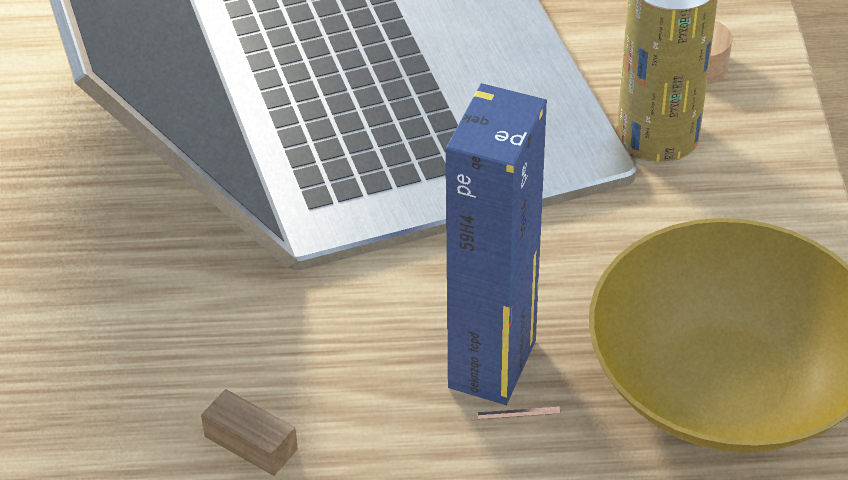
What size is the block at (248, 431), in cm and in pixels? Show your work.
Actual span ~ 5.4 cm
Edge pixels: (207, 408), (291, 455)
Apparent span = sqrt((291 - 207)**2 + (455 - 408)**2) = 96 px
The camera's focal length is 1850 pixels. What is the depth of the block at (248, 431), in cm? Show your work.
Depth = focal length * actual span / apparent span = 1850 * 5.4 / 96 = 104.1 cm
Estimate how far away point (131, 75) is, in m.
1.022
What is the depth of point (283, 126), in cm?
118.3
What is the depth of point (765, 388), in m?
1.044
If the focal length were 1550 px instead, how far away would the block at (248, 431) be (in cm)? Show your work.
Depth = focal length * actual span / apparent span = 1550 * 5.4 / 96 = 87.2 cm
